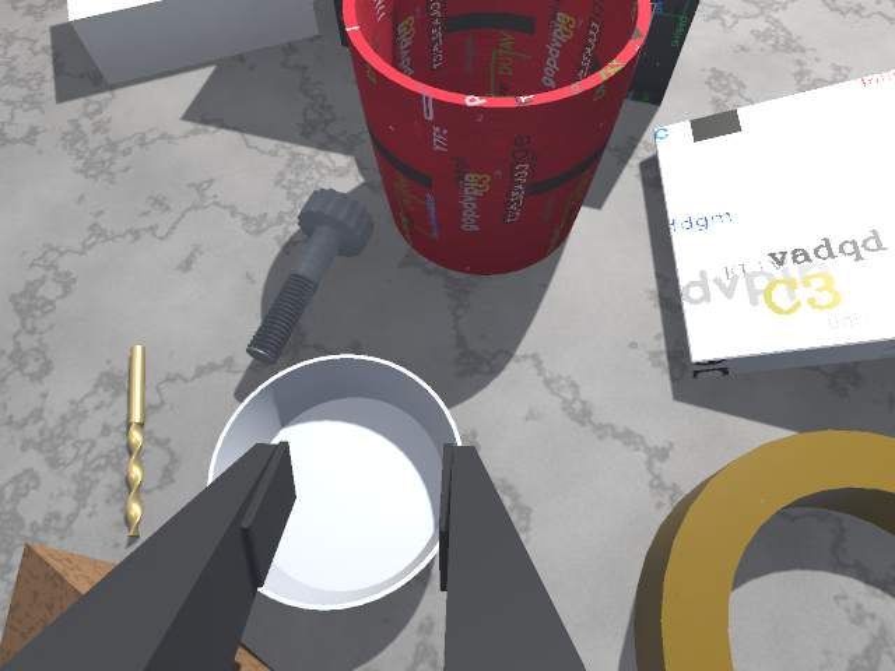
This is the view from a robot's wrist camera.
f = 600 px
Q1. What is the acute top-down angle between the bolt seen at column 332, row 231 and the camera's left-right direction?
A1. 69°.

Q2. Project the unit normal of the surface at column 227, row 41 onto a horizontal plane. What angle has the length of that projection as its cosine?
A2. 0°.

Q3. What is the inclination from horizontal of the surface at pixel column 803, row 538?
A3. 0°.

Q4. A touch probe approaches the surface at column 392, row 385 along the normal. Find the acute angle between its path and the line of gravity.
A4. 77°.

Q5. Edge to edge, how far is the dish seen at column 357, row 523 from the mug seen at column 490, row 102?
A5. 4.6 cm.

